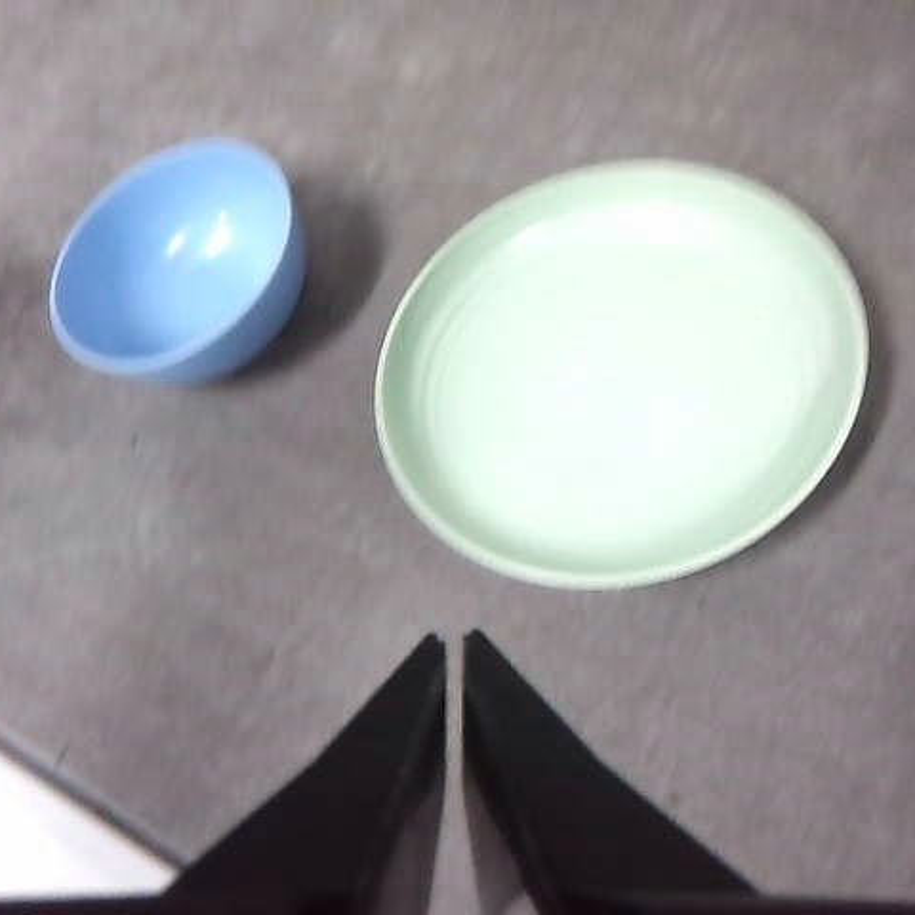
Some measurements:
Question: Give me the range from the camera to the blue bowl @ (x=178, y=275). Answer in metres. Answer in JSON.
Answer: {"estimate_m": 0.478}

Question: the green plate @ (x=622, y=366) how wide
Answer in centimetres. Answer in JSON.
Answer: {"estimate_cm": 19.9}

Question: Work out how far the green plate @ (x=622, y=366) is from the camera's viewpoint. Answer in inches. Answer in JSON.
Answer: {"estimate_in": 14.8}

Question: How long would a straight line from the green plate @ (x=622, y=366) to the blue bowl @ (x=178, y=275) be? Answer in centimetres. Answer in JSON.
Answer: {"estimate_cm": 25.6}

